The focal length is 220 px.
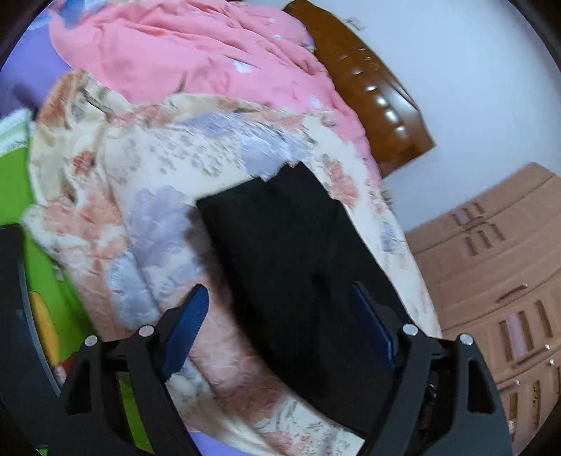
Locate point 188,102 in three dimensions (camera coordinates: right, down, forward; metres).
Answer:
(-0.109, -0.154, 0.210)

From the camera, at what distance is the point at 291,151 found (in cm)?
24.5

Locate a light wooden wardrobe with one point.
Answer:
[498, 267]

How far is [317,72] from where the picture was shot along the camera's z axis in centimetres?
106.2

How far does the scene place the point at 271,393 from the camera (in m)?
0.118

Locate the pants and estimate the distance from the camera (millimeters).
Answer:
[297,253], 153 millimeters

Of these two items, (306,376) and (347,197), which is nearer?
(306,376)

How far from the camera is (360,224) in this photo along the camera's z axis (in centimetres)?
34.9

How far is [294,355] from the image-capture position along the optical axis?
12.6 centimetres

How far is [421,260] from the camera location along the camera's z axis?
1386 mm

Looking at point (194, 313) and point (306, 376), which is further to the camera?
point (306, 376)

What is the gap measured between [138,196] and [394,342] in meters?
0.151

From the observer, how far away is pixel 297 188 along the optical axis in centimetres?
18.2

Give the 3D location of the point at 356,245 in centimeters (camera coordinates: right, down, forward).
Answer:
(7.9, 1.4, 21.2)

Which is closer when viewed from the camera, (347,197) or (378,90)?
(347,197)

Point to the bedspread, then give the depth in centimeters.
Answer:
[140,196], 11.1 centimeters

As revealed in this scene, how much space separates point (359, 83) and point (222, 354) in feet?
6.039

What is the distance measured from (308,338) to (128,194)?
15.0 cm

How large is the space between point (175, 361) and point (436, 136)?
204.6cm

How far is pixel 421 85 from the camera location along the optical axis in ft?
3.875
